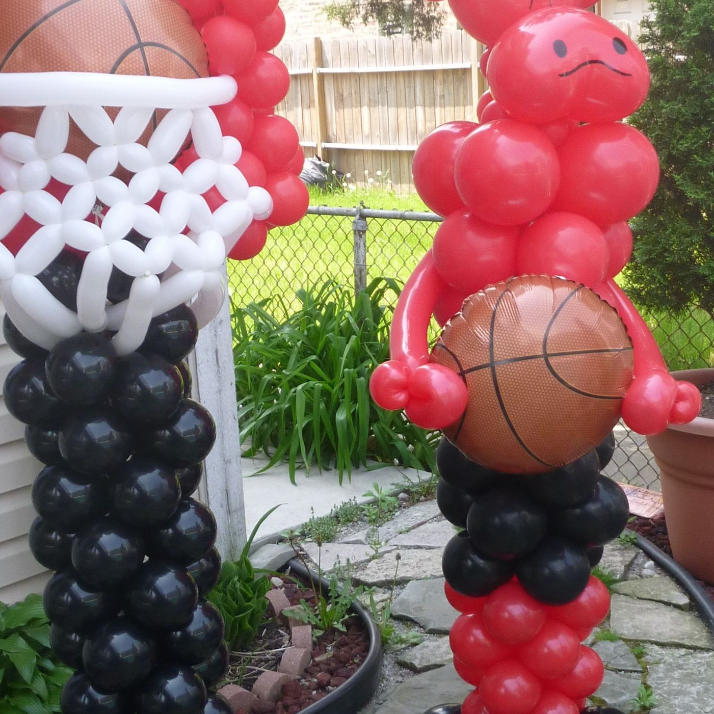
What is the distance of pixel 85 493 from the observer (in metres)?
2.18

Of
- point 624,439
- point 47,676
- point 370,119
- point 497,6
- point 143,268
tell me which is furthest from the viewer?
point 370,119

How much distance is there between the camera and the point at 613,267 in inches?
102

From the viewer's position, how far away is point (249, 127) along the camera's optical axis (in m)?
2.34

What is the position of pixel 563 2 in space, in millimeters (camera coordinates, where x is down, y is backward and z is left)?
(-741, -2436, -434)

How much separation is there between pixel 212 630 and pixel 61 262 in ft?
2.51

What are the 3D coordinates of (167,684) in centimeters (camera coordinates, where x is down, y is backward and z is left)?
(62, -223, 36)

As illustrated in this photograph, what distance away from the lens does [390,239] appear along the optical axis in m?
8.47

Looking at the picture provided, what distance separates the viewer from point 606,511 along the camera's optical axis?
2601 millimetres

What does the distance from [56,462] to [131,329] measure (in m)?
0.32

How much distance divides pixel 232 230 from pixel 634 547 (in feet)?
8.38

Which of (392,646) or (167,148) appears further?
(392,646)

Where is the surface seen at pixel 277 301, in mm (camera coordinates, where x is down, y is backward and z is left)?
(-309, -6609, 445)

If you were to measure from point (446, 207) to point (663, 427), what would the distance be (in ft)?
2.23

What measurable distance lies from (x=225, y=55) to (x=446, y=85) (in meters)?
10.9

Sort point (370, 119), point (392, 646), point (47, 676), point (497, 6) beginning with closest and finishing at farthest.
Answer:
point (497, 6) → point (47, 676) → point (392, 646) → point (370, 119)

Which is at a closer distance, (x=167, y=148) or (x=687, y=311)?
(x=167, y=148)

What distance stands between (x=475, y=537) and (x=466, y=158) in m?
0.82

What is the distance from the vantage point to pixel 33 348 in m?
2.21

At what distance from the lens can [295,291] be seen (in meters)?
6.94

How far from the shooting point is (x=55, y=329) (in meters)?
2.10

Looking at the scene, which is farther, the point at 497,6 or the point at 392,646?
the point at 392,646

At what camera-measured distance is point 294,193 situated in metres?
2.42
